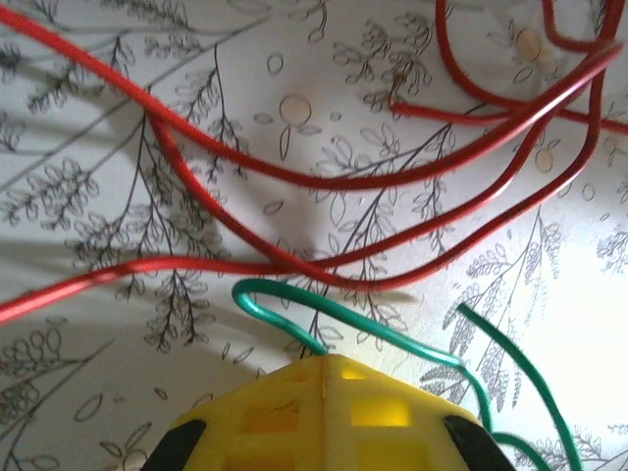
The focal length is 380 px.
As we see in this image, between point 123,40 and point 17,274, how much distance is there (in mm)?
59

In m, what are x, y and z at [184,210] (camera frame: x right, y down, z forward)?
(-0.032, -0.006, 0.092)

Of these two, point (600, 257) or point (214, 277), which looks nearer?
point (214, 277)

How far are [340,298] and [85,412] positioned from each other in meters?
0.064

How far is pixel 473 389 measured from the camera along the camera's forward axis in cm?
11.3

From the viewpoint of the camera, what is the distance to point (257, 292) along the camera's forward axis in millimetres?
96

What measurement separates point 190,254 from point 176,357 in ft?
0.079

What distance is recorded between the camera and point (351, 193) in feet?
0.351

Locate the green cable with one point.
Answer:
[275, 287]

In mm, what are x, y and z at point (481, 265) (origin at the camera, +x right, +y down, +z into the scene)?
(51, 9, 119)

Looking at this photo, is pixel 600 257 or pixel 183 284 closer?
pixel 183 284

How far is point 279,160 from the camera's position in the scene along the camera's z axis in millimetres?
101

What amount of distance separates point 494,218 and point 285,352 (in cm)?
7.7

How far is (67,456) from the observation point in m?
0.080

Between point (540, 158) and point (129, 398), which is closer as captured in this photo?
point (129, 398)

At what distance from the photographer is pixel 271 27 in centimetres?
10.5

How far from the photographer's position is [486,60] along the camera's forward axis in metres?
0.128

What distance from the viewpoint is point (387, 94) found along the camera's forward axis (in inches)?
4.50
